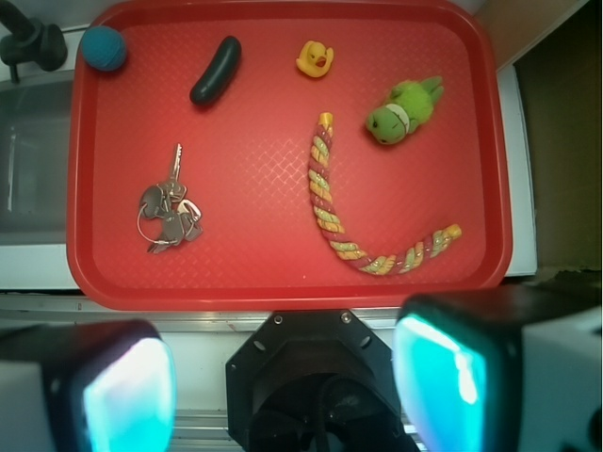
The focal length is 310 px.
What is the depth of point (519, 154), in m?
0.30
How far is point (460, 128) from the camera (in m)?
0.30
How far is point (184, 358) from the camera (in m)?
0.28
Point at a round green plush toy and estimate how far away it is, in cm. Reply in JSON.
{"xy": [407, 108], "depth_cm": 26.5}
